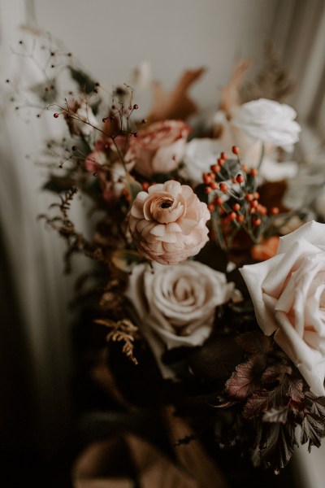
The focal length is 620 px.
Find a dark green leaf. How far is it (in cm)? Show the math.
Position in the image: (215, 358)
Edge pixels: (192, 369), (238, 346)
Size in pixels = √((238 - 192)² + (369 - 346)²) = 51 px
True size ≈ 3.6 cm
Distance from the camera = focal length × true size / size in pixels = 620 × 3.6 / 51 = 43.8 cm
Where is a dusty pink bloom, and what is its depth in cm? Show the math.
Position in the image: (169, 223)
Edge pixels: (161, 184), (177, 262)
Size in pixels = √((177 - 161)² + (262 - 184)²) = 80 px
True size ≈ 5.0 cm
Distance from the camera = focal length × true size / size in pixels = 620 × 5.0 / 80 = 38.8 cm
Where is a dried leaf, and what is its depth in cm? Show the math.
Position in the image: (175, 99)
Edge pixels: (148, 124), (204, 69)
Size in pixels = √((204 - 148)² + (124 - 69)²) = 78 px
True size ≈ 7.8 cm
Distance from the camera = focal length × true size / size in pixels = 620 × 7.8 / 78 = 62.0 cm
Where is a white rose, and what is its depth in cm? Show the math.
Position in the image: (176, 303)
Edge pixels: (144, 335), (212, 269)
Size in pixels = √((212 - 144)² + (335 - 269)²) = 95 px
True size ≈ 7.0 cm
Distance from the camera = focal length × true size / size in pixels = 620 × 7.0 / 95 = 45.7 cm
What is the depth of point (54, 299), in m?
0.76
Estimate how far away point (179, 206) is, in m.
0.38
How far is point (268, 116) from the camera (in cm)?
46.0
